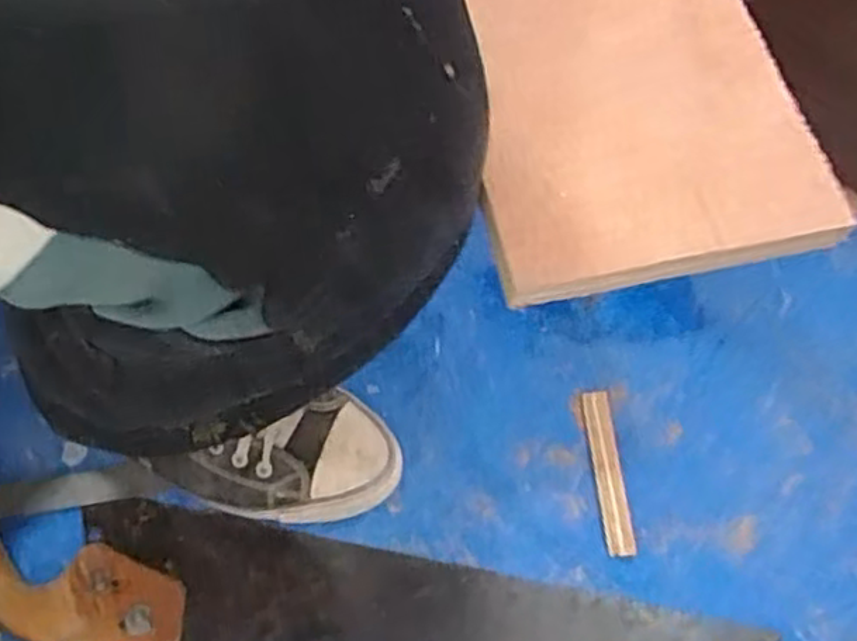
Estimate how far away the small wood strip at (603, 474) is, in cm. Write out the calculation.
Edges: (592, 390), (622, 559)
Real size ≈ 12.8 cm
Size in the image = √((622 − 592)² + (559 − 390)²) = 172 px
Focal length ≈ 850 px
Depth = focal length × real size / size in the image = 850 × 12.8 / 172 = 63.3 cm
